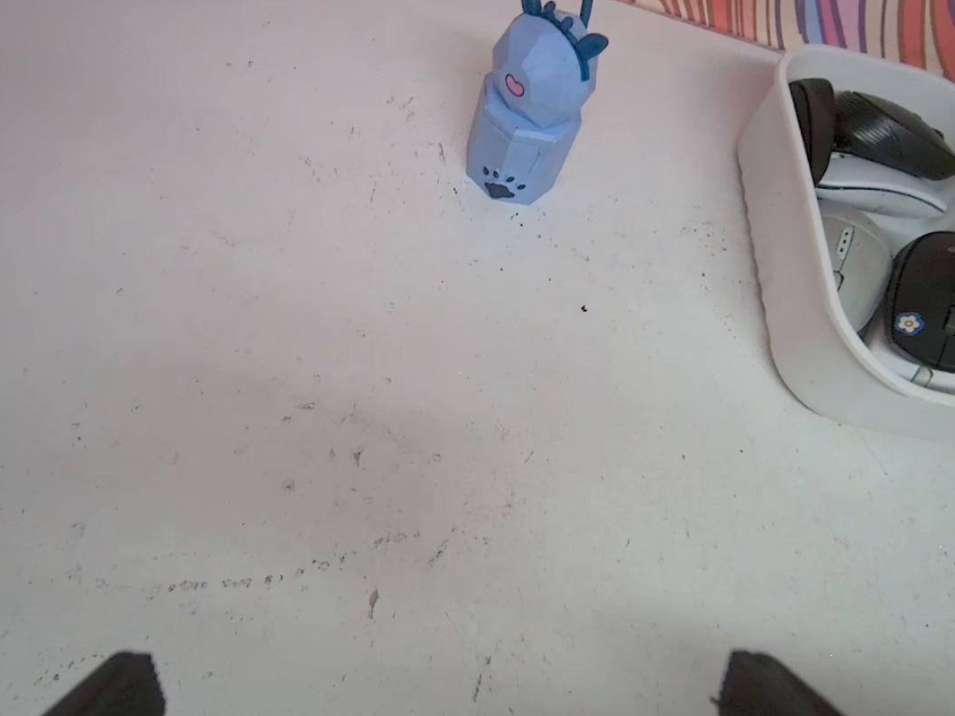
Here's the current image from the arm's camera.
Which is closer to your fingertips, the black mouse @ <950, 306> or the small blue figurine @ <537, 86>? Answer in a sentence.
=> If you compare the black mouse @ <950, 306> and the small blue figurine @ <537, 86>, the one nearest the gripper jaws is the small blue figurine.
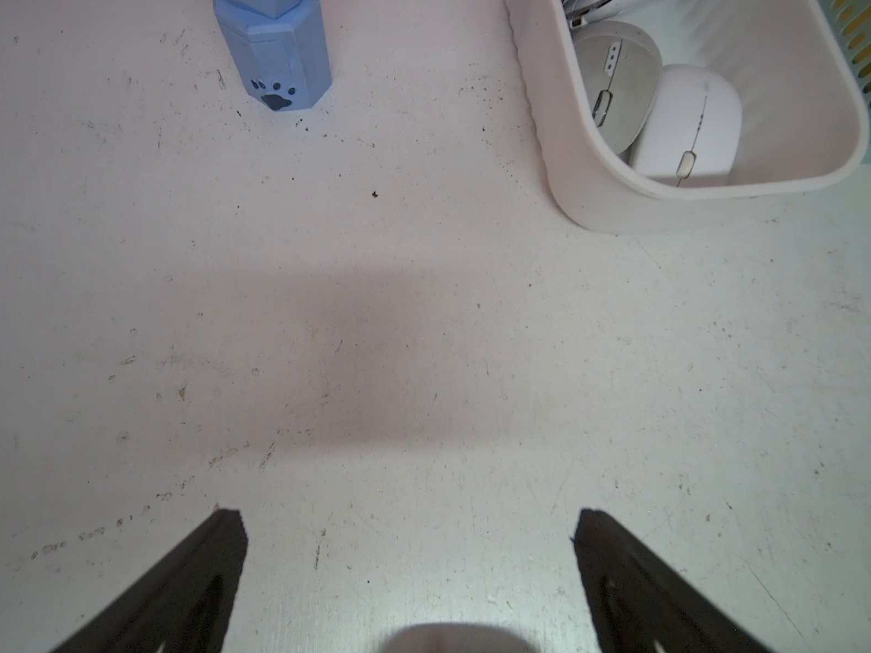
Which is closer to your fingertips, the white storage box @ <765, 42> or the white mouse @ <685, 147>? Answer in a sentence.
=> If you compare the white storage box and the white mouse @ <685, 147>, the one nearest the gripper jaws is the white mouse.
